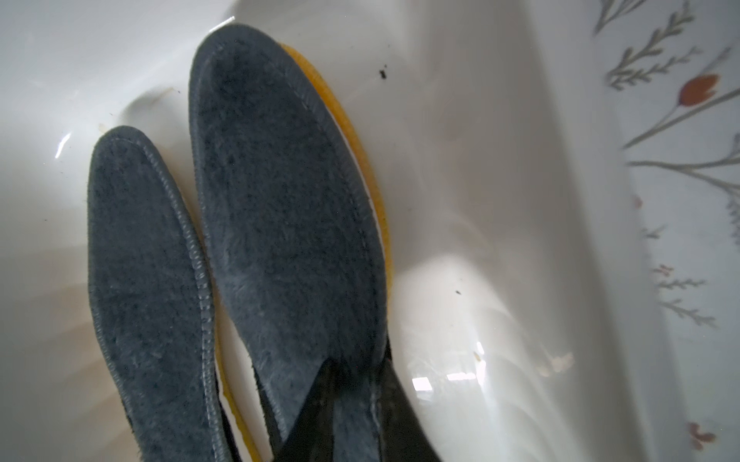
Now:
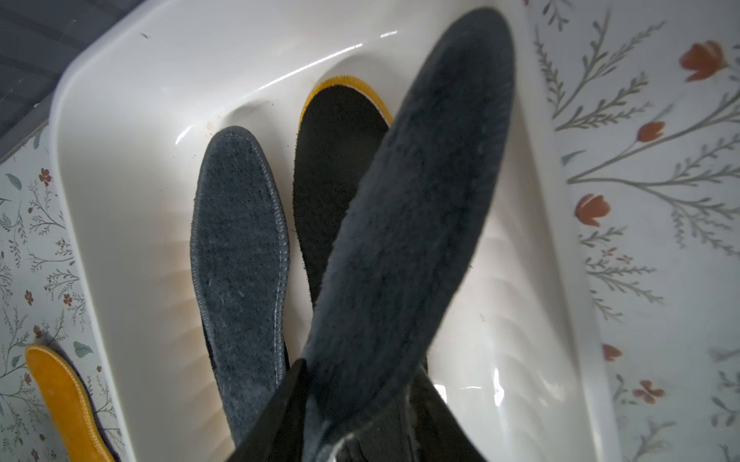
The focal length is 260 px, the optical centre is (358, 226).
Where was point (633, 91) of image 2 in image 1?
[672, 32]
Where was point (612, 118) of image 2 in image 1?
[642, 74]
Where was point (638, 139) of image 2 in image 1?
[680, 102]
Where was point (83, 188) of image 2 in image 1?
out of view
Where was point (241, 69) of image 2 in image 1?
[106, 41]
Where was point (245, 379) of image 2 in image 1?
[176, 461]
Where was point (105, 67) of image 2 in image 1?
out of view
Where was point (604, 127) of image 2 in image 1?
[631, 89]
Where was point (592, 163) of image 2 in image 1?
[616, 142]
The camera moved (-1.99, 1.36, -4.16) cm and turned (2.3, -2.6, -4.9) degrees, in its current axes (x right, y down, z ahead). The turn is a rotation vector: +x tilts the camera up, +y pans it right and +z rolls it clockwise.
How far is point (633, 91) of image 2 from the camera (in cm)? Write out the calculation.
Same point in image 1: (672, 32)
Lens distortion: small, but non-square pixels can throw off triangulation
Estimated depth ≈ 12.5 cm
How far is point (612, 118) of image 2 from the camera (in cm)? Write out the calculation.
Same point in image 1: (642, 74)
Lens distortion: small, but non-square pixels can throw off triangulation
Estimated depth ≈ 12.9 cm
